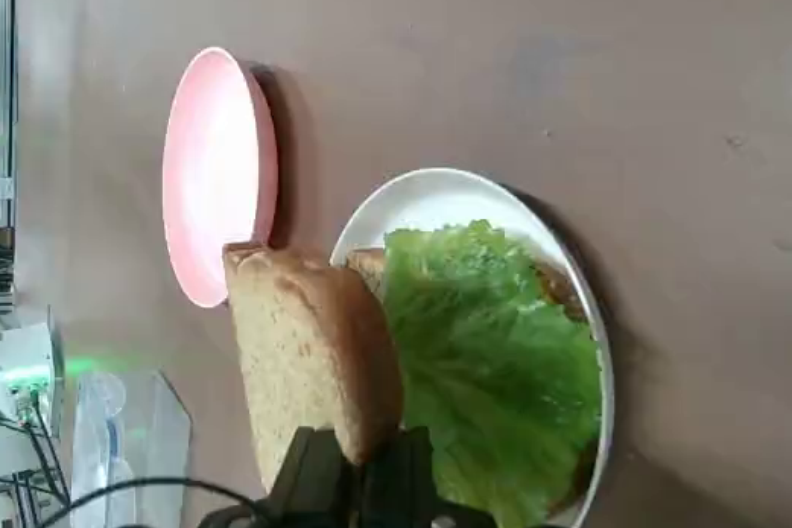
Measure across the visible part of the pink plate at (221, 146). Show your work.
Actual span: about 18.9 cm
Opposite edges: (219, 49), (219, 303)
Span in the image = 303 - 49 = 254 px
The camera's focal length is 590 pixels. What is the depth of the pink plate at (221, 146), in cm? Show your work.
Distance from the camera = focal length * actual span / span in the image = 590 * 18.9 / 254 = 43.9 cm
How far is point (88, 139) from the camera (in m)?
0.907
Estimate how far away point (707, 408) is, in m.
0.190
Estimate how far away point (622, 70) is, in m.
0.211
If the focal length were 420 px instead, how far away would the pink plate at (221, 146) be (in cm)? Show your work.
Distance from the camera = focal length * actual span / span in the image = 420 * 18.9 / 254 = 31.3 cm
